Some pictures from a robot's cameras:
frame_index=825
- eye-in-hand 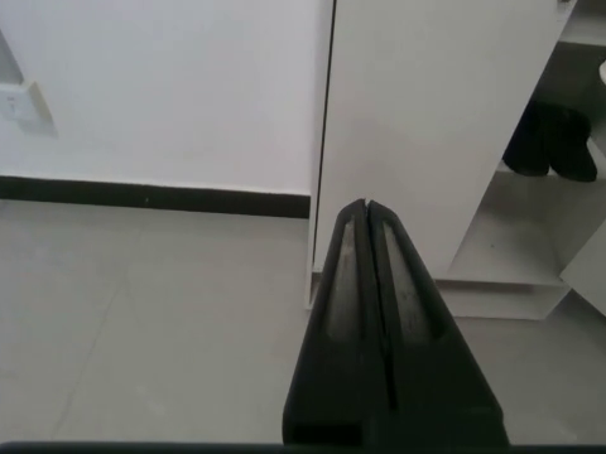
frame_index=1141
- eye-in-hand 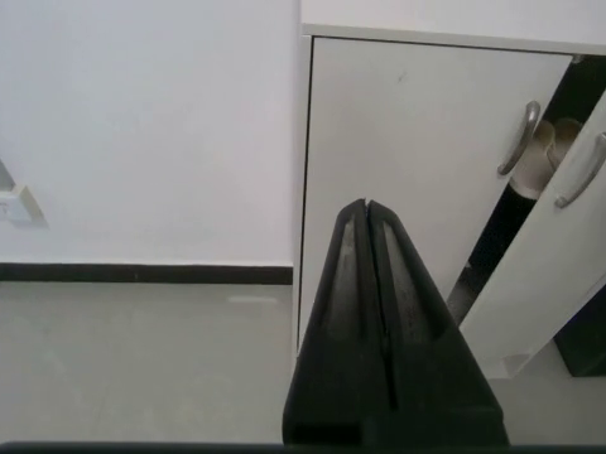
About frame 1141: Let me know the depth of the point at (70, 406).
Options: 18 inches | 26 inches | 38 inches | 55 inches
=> 38 inches
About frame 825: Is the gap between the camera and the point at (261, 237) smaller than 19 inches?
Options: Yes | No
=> No
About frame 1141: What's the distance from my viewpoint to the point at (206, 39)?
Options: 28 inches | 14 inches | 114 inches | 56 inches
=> 28 inches
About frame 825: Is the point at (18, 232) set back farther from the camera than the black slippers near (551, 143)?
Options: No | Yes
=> Yes
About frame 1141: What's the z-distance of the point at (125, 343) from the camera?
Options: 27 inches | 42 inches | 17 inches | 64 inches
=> 42 inches
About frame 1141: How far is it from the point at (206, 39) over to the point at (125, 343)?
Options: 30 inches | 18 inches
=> 30 inches
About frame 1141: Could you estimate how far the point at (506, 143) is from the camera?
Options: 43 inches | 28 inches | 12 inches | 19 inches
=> 19 inches
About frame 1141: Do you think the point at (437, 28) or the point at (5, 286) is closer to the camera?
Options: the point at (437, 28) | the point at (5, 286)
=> the point at (437, 28)
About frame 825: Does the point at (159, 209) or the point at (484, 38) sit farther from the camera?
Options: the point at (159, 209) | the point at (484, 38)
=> the point at (159, 209)
